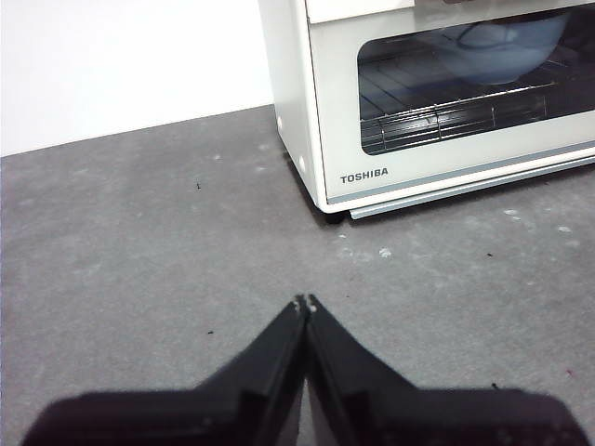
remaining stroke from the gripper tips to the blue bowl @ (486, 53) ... 9.6 in
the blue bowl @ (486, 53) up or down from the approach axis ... Up
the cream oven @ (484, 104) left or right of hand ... Right
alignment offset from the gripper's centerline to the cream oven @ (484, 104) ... Right 5.8 in, then up 1.6 in
